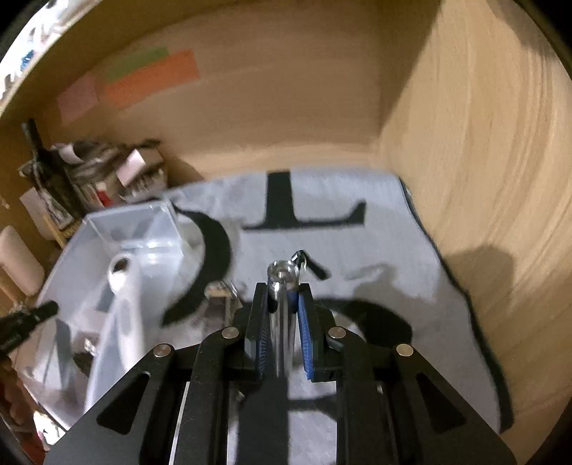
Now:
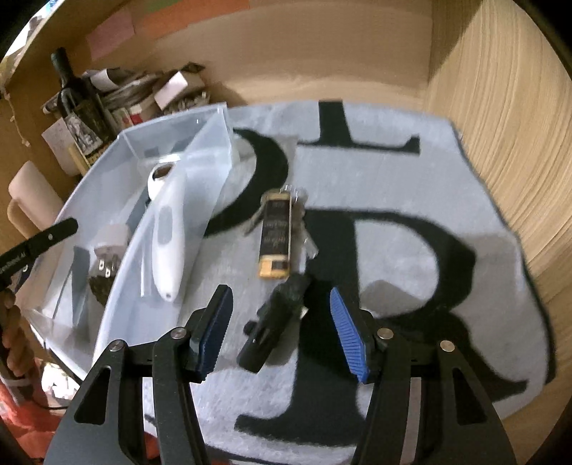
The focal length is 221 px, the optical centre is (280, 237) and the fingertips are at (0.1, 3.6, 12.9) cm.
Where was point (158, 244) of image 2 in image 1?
[123, 334]
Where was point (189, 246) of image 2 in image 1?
[148, 336]
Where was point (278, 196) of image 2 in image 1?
[217, 293]
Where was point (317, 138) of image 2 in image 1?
[262, 220]
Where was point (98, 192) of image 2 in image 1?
[73, 274]
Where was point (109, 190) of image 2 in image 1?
[82, 272]
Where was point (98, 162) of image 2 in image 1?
[70, 247]
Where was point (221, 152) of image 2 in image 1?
[172, 242]
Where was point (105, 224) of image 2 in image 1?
[81, 302]
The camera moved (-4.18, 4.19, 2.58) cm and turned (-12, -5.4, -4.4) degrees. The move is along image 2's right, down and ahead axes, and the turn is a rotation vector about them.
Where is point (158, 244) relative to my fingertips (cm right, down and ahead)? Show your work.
Same point in image 1: (123, 334)
Lens distortion: too large to triangulate
Depth ≈ 16.9 cm
Right of the camera ≈ -10.5 cm
Down from the camera ≈ 0.7 cm
From the fingertips = (right, down, depth) - fingertips = (-10.5, 0.7, 16.9) - (0.1, 3.6, 12.9) = (-10.6, -2.9, 4.0) cm
Is that point where the fingertips would close? no
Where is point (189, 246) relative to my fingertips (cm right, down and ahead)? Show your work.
Same point in image 1: (148, 336)
Lens distortion: too large to triangulate
Depth ≈ 18.1 cm
Right of the camera ≈ -8.0 cm
Down from the camera ≈ 0.8 cm
From the fingertips = (right, down, depth) - fingertips = (-8.0, 0.8, 18.1) - (0.1, 3.6, 12.9) = (-8.1, -2.8, 5.2) cm
Is that point where the fingertips would close? no
